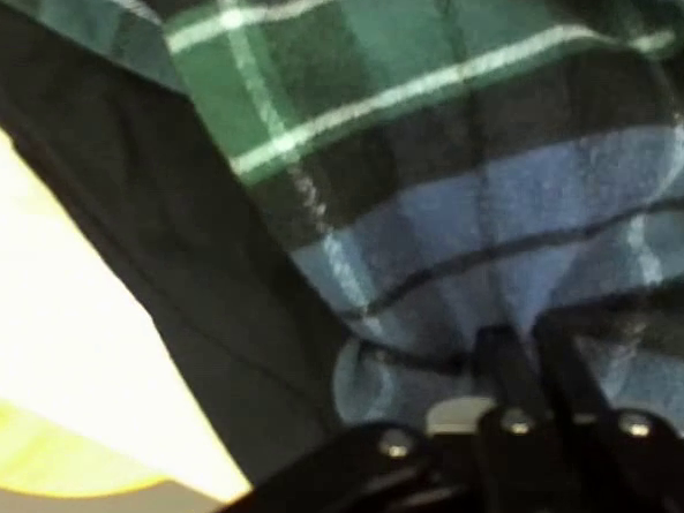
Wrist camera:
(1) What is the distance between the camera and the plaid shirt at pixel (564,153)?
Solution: 17.0 cm
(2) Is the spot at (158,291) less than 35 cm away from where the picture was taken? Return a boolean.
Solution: true
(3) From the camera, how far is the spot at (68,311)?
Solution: 26.4 cm
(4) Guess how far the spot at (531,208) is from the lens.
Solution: 17.0 cm
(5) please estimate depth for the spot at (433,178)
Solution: 17.3 cm
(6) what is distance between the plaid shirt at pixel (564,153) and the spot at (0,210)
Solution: 16.6 cm
